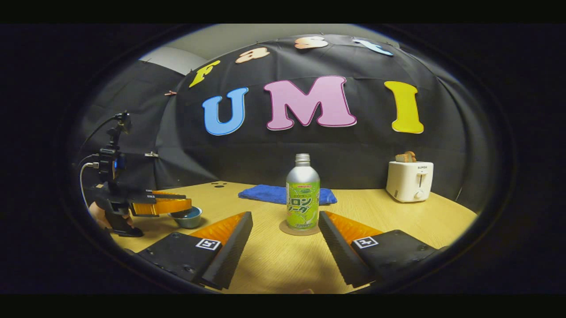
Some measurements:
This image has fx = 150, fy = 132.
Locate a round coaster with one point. column 300, row 233
